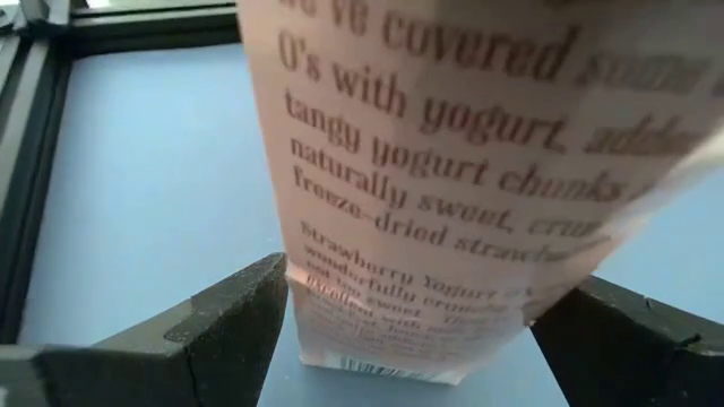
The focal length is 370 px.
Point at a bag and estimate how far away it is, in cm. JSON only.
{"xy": [454, 170], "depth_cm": 4.6}
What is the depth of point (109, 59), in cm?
21.7
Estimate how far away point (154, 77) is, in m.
0.21
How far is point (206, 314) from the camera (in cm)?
6.9
